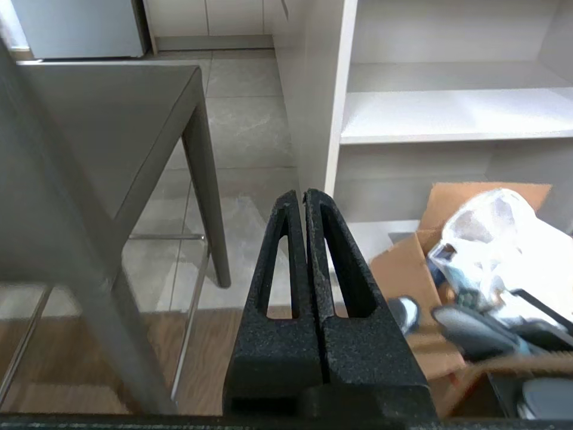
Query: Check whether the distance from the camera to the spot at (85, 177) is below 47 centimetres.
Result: Yes.
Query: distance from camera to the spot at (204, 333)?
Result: 84.7 centimetres, roughly.
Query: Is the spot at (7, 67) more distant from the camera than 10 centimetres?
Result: Yes.
